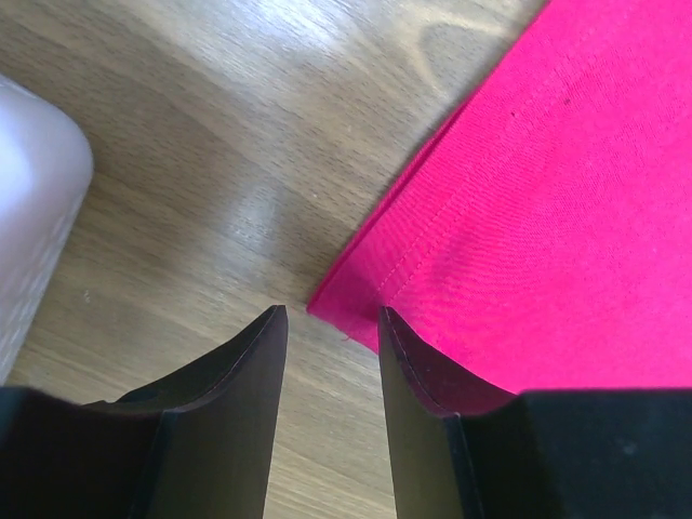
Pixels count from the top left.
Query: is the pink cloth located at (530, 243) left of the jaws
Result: no
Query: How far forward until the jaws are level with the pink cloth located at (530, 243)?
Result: about 2.3 centimeters
